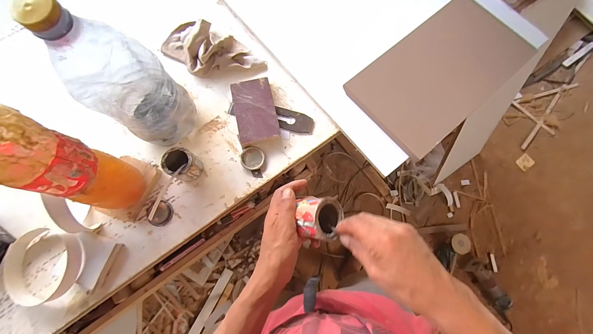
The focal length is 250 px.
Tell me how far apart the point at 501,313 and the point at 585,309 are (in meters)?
0.413

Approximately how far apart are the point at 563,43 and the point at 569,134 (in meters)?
0.644

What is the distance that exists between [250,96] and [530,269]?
151.8cm

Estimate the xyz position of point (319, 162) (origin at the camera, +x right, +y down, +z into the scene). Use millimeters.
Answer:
(116, -22, 1255)

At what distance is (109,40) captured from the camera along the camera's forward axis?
0.357 meters

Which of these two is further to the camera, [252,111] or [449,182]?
[449,182]

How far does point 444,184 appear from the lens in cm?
129.0

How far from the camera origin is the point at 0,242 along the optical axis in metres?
0.422

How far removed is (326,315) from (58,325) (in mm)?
451

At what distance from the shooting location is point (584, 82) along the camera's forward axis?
1416 mm

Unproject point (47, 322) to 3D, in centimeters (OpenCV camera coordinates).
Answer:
(-42.1, 26.3, 42.7)

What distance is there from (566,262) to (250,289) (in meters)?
1.632

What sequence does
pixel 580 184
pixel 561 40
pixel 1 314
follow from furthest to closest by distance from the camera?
pixel 561 40 → pixel 580 184 → pixel 1 314

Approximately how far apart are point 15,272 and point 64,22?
453 mm

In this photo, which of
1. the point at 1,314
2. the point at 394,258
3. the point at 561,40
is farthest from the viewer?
the point at 561,40

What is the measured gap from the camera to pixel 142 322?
107.6 centimetres

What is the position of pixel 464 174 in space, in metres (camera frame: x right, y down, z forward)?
(0.867, 0.039, 1.304)

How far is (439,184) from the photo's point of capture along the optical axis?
1.278 m

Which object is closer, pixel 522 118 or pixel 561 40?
pixel 522 118

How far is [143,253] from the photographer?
0.449 m

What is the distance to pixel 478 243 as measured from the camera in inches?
48.55

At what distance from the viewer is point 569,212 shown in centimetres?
123.5

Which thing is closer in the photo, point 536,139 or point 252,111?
point 252,111
